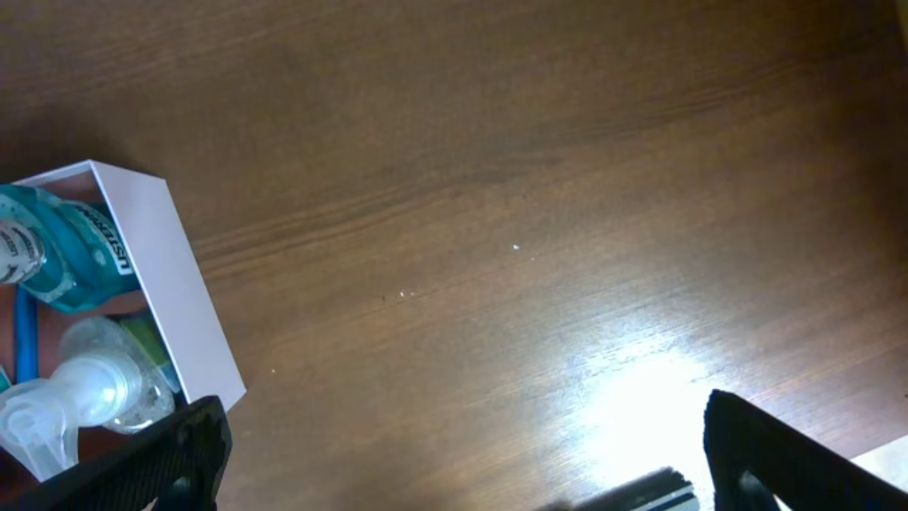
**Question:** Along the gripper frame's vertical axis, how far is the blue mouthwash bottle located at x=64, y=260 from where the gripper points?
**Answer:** down 0.034m

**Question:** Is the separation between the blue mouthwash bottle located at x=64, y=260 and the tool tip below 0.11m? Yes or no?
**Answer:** no

